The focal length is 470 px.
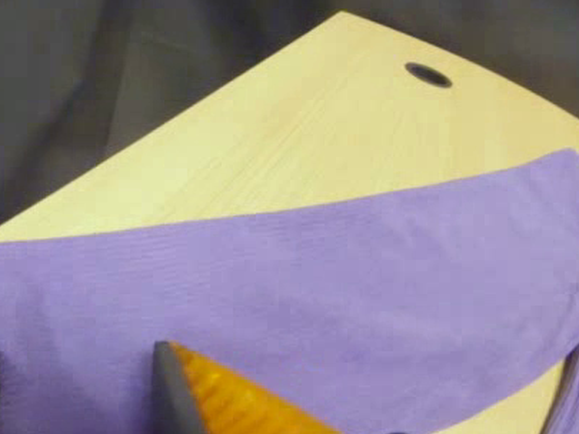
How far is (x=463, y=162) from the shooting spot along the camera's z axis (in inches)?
15.33

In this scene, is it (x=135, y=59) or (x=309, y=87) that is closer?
(x=309, y=87)

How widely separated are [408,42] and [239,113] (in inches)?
16.23

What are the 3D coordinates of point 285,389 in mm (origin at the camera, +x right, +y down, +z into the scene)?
(4, 72, 164)

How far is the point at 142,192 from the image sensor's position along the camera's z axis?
250 mm

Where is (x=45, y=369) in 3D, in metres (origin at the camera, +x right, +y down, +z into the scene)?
(-0.078, 0.063, 0.135)

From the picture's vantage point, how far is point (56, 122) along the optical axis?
67.1 centimetres

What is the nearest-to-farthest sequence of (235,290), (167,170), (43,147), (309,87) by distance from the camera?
1. (235,290)
2. (167,170)
3. (309,87)
4. (43,147)

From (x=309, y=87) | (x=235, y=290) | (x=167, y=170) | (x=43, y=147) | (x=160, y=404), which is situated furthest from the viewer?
(x=43, y=147)

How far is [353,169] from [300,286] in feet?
0.48

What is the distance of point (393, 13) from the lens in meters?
0.65

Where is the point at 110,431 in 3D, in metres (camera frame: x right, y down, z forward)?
(-0.050, 0.084, 0.131)

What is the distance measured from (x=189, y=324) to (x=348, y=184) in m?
0.17

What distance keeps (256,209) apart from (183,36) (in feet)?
2.26

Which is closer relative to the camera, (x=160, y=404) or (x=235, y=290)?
(x=160, y=404)

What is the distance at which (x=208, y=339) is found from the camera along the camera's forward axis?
0.17 meters

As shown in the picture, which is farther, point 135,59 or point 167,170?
point 135,59

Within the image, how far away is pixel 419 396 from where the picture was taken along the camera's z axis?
17.5 cm

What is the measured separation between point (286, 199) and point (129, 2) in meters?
0.64

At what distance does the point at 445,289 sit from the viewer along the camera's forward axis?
0.24 meters

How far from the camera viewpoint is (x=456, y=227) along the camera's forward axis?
277 mm

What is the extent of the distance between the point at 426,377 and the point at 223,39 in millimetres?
780

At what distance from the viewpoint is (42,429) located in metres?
0.12
